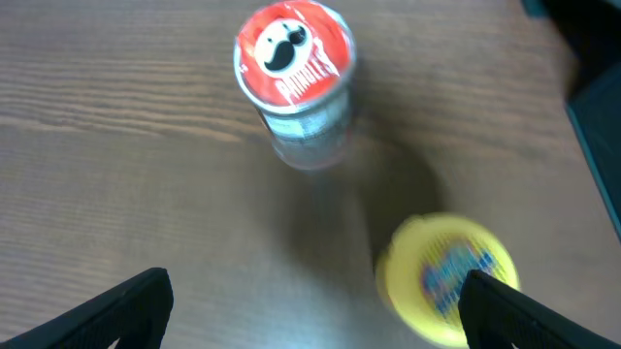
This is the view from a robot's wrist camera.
<question>Relative to the gripper, is the yellow can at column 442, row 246 on the left?</question>
<answer>Nope.</answer>
<question>How far should I advance the hand so its fingertips are level with the yellow can in m? A rough figure will do. Leave out the unit.</question>
<answer>0.04</answer>
